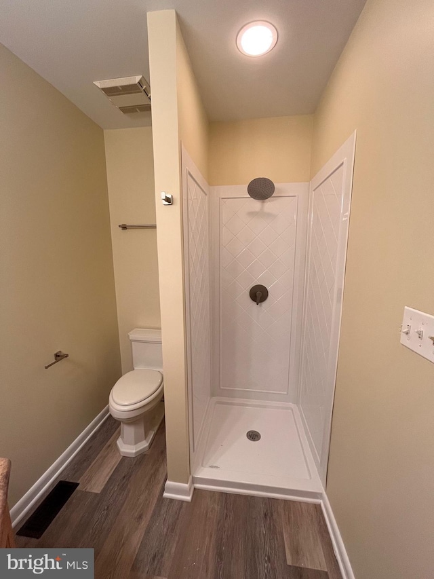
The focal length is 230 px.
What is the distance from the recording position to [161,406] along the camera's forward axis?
2061 millimetres

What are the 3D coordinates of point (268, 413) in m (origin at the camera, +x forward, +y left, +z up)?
(2.01, -0.45, -1.09)

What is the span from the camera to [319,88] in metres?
1.45

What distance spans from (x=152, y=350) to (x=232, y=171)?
167 centimetres

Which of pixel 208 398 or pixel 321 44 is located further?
pixel 208 398

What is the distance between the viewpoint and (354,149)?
101 centimetres

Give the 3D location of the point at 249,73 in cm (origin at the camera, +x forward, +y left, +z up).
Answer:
(132, -19, 125)

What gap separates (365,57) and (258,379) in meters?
2.16

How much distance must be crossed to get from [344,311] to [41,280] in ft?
5.65

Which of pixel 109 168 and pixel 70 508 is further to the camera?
pixel 109 168

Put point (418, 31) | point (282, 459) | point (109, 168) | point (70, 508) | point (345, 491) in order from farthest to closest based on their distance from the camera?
point (109, 168) → point (282, 459) → point (70, 508) → point (345, 491) → point (418, 31)

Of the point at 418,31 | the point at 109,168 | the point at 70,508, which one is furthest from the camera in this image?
the point at 109,168

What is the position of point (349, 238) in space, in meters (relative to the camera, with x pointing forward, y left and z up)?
(1.07, -0.62, 0.24)

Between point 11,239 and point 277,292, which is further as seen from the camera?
point 277,292

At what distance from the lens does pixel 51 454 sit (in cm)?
147

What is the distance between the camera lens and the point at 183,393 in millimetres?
1257

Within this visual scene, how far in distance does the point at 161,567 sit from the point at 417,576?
103 centimetres

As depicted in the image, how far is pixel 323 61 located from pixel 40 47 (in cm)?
148

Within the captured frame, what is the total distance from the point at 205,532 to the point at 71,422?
1134 millimetres

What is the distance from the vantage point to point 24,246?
50.4 inches

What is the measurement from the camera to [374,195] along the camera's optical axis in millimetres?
856

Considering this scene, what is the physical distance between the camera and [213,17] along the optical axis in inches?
39.5

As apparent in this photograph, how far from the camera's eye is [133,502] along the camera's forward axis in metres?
1.33
